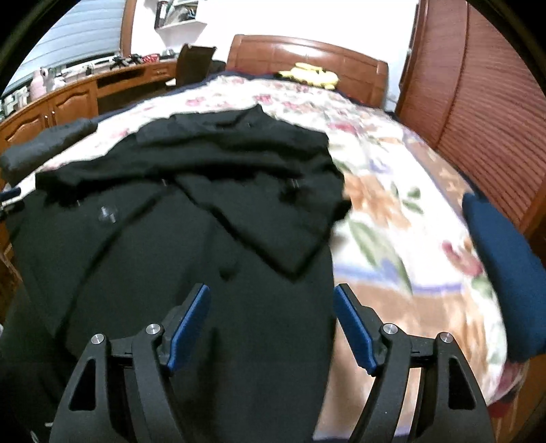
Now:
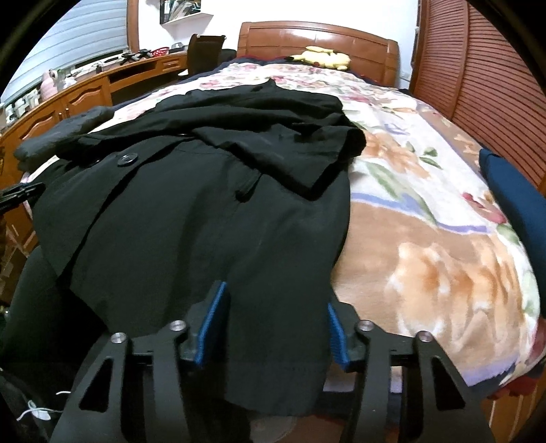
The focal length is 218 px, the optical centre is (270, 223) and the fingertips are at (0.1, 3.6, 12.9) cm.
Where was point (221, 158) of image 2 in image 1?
[205, 224]
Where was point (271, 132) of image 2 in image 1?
[255, 184]
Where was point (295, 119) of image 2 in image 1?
[280, 167]
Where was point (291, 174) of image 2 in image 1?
[275, 255]
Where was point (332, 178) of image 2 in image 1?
[315, 254]
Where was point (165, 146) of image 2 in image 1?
[147, 201]
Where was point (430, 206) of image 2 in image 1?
[407, 268]
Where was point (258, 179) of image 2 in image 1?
[242, 254]
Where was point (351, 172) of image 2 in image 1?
[333, 236]
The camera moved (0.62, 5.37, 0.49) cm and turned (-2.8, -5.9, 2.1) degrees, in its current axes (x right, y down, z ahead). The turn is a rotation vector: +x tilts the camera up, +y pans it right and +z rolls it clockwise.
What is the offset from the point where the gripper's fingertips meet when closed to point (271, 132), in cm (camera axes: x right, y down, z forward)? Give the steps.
In image 1: (255, 184)
Lens distortion: too large to triangulate
Depth ≈ 24.5 cm
Right of the camera ≈ 0.1 cm
Down from the camera ≈ -10.9 cm
From the fingertips = (right, down, depth) − fingertips = (0.1, -10.9, 24.5) − (0.1, 3.6, 12.9) = (0.0, -14.5, 11.6) cm
If I closed now, would that point be between the fingertips? no
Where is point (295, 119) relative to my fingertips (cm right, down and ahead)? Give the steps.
In image 1: (280, 167)
Lens distortion: too large to triangulate
Depth ≈ 25.9 cm
Right of the camera ≈ 3.2 cm
Down from the camera ≈ -13.5 cm
From the fingertips = (right, down, depth) − fingertips = (3.2, -13.5, 25.9) − (0.1, 3.6, 12.9) = (3.1, -17.1, 13.0) cm
If I closed now, would that point be between the fingertips? no
